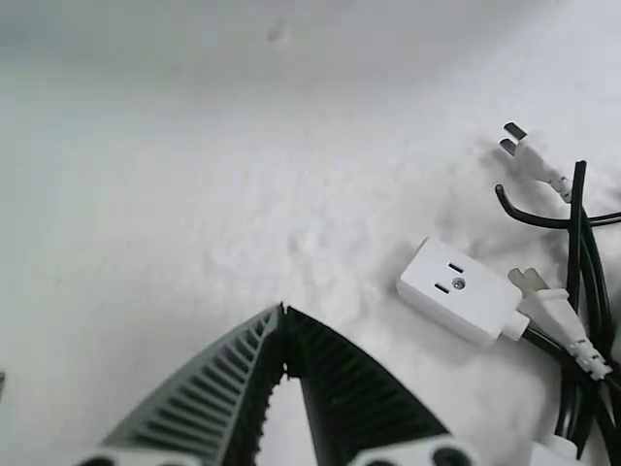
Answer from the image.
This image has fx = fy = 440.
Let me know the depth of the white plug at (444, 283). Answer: approximately 7.8 inches
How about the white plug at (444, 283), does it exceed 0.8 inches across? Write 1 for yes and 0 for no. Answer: 1
